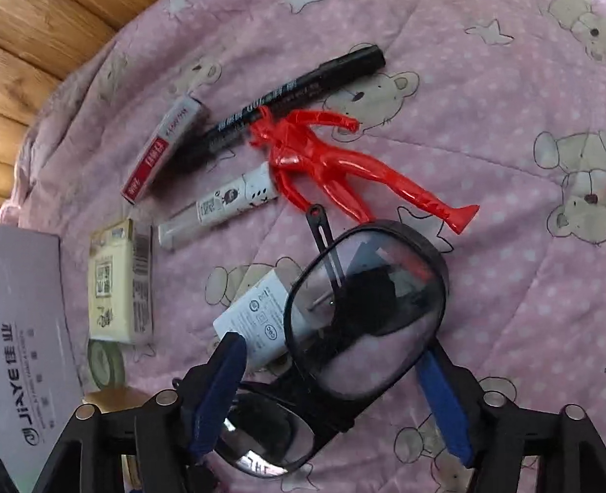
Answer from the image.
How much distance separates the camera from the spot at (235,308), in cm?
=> 12.7 cm.
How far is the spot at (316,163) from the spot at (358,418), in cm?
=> 11.5 cm.
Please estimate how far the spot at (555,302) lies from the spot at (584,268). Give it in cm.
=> 2.1 cm.
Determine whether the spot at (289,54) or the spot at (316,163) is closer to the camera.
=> The spot at (316,163).
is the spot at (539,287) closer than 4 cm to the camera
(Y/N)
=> N.
